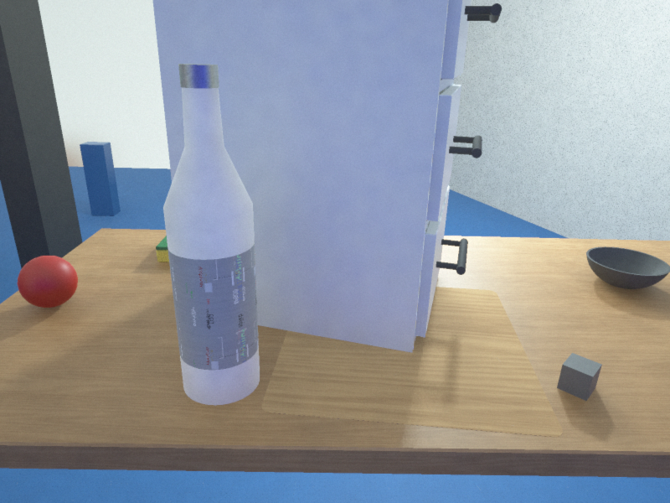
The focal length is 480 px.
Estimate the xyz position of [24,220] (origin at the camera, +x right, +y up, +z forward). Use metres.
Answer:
(-1.153, 0.114, 1.786)

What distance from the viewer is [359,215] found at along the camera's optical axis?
1.657 feet

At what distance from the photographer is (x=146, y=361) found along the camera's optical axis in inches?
20.39

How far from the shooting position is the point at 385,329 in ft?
1.789

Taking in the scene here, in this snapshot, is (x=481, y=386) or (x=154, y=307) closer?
(x=481, y=386)

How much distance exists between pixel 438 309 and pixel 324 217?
225mm

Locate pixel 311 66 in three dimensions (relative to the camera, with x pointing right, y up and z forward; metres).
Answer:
(-0.022, 0.178, 0.464)

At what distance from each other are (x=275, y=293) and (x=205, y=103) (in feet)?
0.839

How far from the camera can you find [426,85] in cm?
44.2

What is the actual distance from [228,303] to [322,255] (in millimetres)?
144

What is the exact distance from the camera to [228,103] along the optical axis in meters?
0.501

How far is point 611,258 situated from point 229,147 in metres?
0.626

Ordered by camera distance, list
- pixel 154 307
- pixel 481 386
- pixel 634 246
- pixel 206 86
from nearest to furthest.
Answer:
pixel 206 86 < pixel 481 386 < pixel 154 307 < pixel 634 246

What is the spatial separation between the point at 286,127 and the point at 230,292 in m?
0.183

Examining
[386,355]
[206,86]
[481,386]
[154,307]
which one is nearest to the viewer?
[206,86]

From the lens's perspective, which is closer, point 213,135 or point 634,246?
point 213,135

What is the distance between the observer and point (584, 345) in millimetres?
569

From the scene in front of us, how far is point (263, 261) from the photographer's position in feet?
1.832

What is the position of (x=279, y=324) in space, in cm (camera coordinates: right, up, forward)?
(-6.8, -8.8, 58.4)

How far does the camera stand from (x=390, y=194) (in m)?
0.488

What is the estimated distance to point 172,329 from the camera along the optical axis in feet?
1.899

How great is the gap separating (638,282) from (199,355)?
2.001ft
